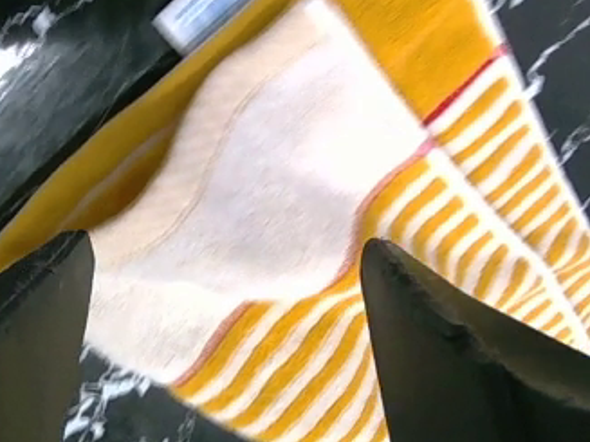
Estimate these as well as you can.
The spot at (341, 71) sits 24.5 cm from the camera.
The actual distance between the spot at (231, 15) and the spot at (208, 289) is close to 9.3 cm.
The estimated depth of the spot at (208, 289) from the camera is 24.5 cm.
